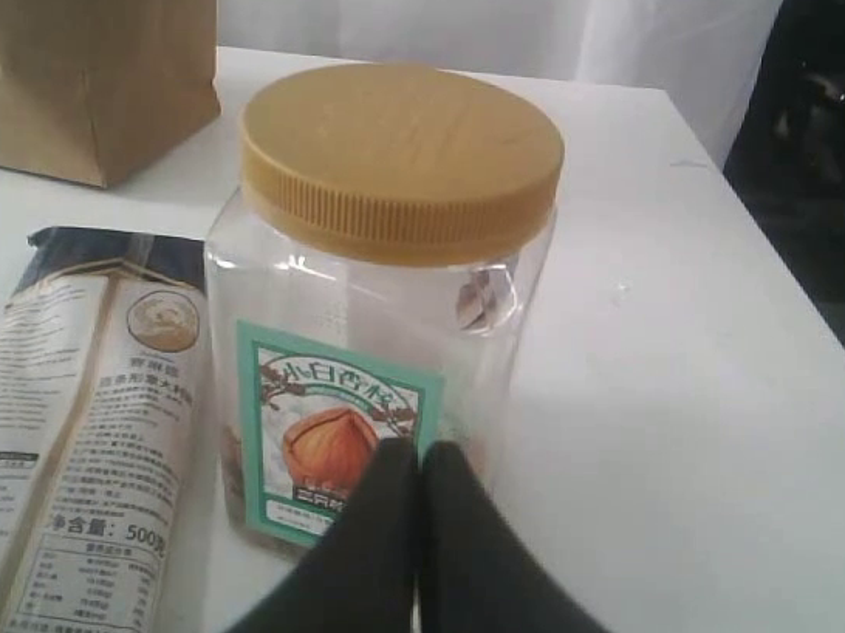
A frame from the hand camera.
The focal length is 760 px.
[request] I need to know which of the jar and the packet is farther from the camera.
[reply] packet
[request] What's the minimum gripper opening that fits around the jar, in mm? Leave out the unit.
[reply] 90
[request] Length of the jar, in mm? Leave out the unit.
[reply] 164
